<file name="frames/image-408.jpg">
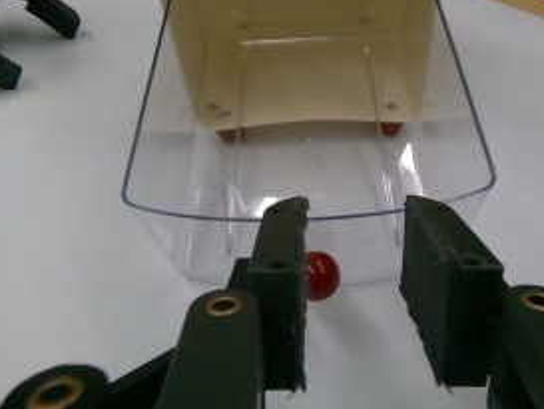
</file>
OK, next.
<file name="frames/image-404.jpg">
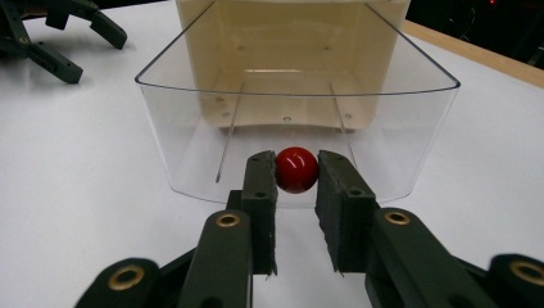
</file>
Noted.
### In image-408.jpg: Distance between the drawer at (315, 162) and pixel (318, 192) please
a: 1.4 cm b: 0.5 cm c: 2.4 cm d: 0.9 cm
c

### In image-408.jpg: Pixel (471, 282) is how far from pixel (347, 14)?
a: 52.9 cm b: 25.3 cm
b

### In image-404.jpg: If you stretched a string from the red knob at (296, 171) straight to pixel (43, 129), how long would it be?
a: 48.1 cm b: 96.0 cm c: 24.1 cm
c

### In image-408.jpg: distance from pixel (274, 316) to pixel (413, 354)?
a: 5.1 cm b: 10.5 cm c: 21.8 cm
b

